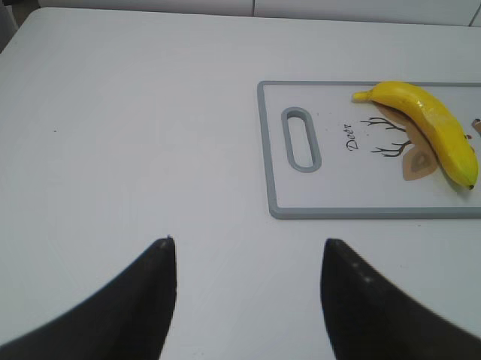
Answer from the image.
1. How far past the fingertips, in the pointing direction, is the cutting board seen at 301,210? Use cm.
Approx. 25.2cm
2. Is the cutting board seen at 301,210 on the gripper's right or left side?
Right
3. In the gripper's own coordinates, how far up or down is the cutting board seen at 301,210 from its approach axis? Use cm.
Down 10.6cm
